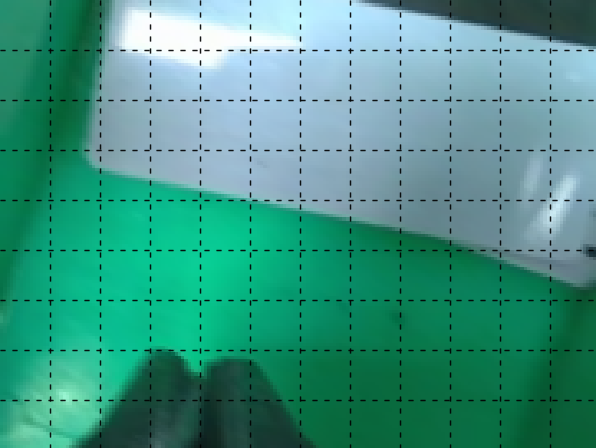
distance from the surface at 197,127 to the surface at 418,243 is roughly 4.5 centimeters
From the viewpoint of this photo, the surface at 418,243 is 17.2 centimeters away.
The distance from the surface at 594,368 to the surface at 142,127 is 8.5 centimeters.
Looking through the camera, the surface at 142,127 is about 16.1 centimeters away.
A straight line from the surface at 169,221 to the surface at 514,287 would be 6.3 centimeters long.
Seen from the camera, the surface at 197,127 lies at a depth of 16.1 centimeters.
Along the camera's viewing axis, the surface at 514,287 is 17.3 centimeters out.
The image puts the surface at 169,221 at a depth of 17.0 centimeters.
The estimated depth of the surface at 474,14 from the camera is 16.0 centimeters.
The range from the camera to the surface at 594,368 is 15.9 centimeters.
